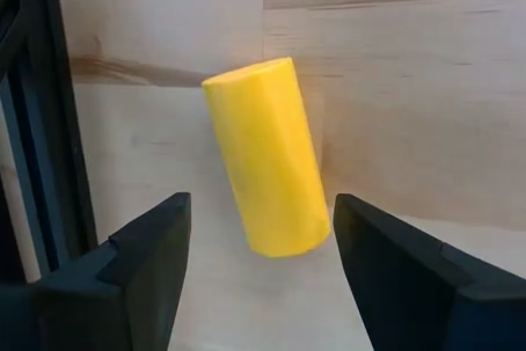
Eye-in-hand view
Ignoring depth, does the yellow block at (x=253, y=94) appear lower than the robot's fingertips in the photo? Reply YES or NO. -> NO.
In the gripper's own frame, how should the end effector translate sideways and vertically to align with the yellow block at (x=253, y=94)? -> Left 0.2 inches and up 1.2 inches.
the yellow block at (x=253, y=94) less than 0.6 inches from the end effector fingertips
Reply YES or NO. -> NO.
